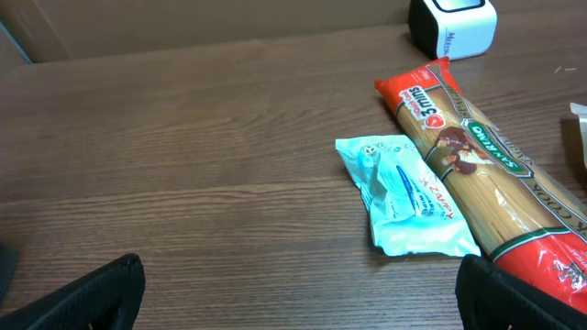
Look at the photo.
Measure how far the point at (x=515, y=246) and the point at (x=478, y=297) are from each other. [m] Leave out the unit.
0.171

Which is closer to where the photo was taken from, the point at (x=211, y=202) or the point at (x=102, y=290)?
point at (x=102, y=290)

What's the z-distance of the point at (x=515, y=246) from the camera (m)? Leave out the unit.
0.206

The point at (x=478, y=297) and the point at (x=27, y=232): which of them is farther from the lens?
point at (x=27, y=232)

